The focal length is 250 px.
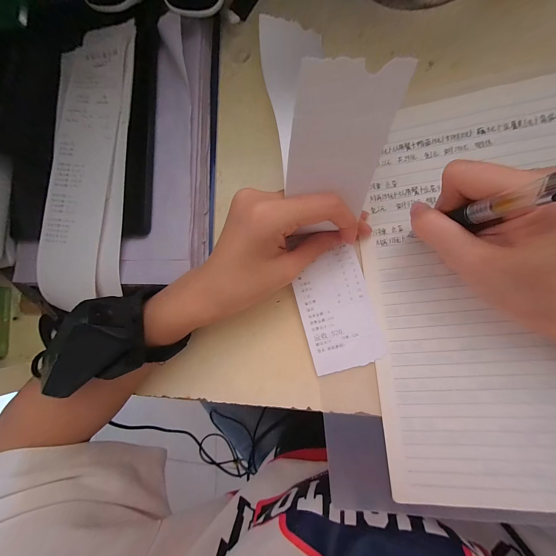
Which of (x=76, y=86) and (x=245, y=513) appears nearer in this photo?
(x=76, y=86)

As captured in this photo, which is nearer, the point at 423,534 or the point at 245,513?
the point at 423,534

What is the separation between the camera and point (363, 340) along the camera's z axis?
18.9 cm

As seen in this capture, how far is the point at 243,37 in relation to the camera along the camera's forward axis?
231mm

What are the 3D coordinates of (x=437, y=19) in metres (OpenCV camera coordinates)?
(0.127, -0.206, 0.198)

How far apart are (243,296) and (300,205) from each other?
6.9cm

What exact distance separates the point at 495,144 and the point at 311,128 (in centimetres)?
15.5

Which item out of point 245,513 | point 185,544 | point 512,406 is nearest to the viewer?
point 512,406

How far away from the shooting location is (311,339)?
0.194 meters

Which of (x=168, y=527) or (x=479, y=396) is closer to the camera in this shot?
(x=479, y=396)

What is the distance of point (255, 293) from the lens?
0.168 metres

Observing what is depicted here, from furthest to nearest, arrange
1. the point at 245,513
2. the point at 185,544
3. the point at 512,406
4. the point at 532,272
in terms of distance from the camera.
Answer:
the point at 245,513 > the point at 185,544 > the point at 512,406 > the point at 532,272

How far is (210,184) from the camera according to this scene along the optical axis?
0.226 meters

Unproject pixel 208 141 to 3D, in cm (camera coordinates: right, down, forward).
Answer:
(-6.3, -12.5, 22.7)

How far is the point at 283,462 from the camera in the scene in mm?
311

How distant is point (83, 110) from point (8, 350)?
0.252m

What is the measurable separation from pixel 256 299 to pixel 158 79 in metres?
0.223

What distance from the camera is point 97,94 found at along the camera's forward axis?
22.2 centimetres

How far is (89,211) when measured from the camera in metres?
0.218

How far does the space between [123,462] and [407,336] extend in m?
0.271

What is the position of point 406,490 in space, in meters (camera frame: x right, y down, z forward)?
(0.090, 0.149, 0.173)

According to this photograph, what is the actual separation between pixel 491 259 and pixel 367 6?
9.30 inches

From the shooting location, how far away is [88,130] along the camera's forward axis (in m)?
0.220
